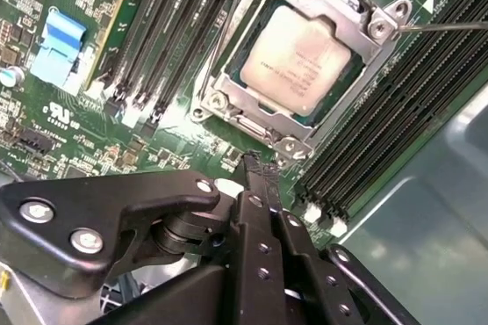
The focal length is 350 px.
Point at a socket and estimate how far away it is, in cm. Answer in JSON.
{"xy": [286, 148], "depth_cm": 19.3}
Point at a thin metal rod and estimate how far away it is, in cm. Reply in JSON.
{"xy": [455, 27], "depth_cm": 13.0}
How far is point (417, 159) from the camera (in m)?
0.199
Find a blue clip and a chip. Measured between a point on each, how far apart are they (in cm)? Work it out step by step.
Blue clip: pixel (59, 44), depth ~ 16.8 cm
Chip: pixel (297, 57), depth ~ 16.6 cm
Gap in the image plane ~ 11.6 cm
Depth gap = 16.8 - 16.6 = 0.2 cm
Distance = sqrt(gap in the image plane**2 + depth gap**2) = sqrt(11.6**2 + 0.2**2) = 11.6 cm
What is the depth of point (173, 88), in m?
0.180
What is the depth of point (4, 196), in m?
0.068
